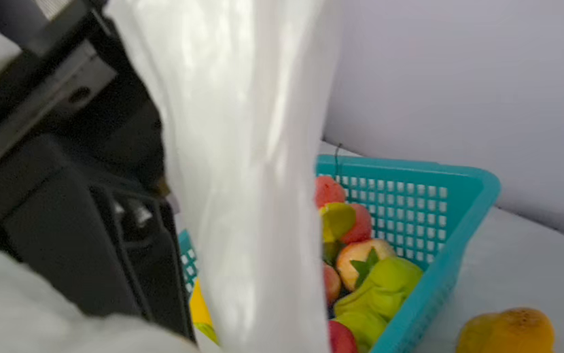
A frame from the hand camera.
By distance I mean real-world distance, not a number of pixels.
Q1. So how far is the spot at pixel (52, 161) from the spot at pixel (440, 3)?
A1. 552 millimeters

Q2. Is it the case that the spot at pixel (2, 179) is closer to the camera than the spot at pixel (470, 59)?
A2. yep

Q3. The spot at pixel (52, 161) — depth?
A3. 93 millimeters

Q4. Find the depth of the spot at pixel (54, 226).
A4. 93 millimeters

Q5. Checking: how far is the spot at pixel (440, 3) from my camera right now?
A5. 571 millimeters

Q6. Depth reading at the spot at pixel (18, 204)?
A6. 92 millimeters

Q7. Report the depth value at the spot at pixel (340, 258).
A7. 482 millimeters

